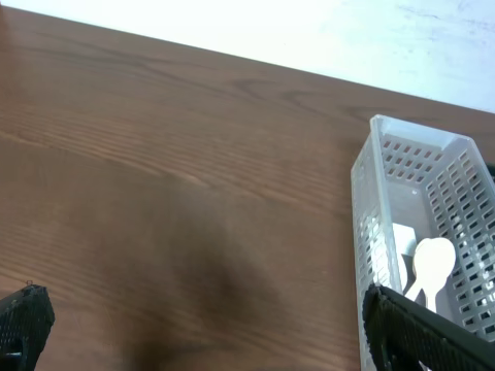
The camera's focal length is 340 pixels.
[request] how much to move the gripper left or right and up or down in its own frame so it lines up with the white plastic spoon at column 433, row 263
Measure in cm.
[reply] Right by 25.0 centimetres / down by 16.1 centimetres.
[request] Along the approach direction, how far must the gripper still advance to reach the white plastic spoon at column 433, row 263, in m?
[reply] 0.217 metres.
